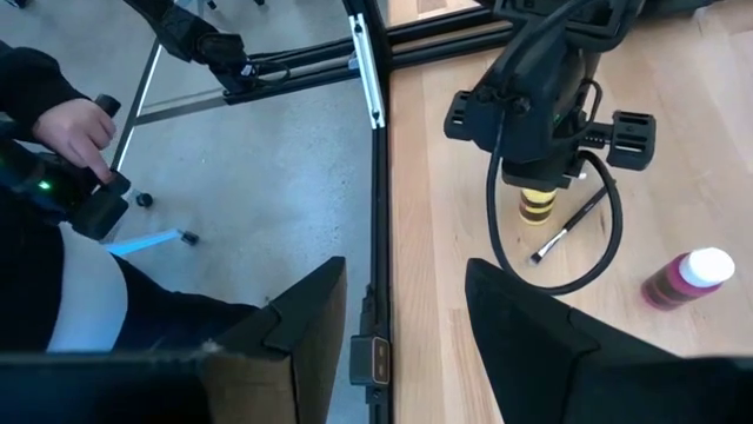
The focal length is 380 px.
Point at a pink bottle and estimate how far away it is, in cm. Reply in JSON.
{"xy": [691, 277], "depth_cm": 29.1}
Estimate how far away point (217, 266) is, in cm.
155.8
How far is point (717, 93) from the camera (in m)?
0.434
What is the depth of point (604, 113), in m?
0.464
